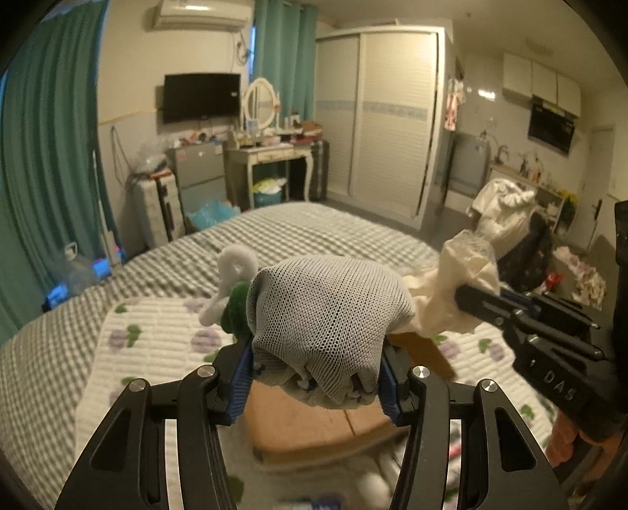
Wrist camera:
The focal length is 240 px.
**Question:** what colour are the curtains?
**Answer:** teal green

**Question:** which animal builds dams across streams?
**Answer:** beavers build dams across streams.

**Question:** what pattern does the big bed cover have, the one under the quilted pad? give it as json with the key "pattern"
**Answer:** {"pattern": "checkered"}

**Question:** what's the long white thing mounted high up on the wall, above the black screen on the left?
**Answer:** it's an air conditioner.

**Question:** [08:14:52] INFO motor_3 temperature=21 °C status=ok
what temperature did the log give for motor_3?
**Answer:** 21 °C

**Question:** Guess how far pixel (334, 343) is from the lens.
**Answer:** 80mm.

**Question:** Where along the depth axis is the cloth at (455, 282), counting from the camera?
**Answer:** 134mm.

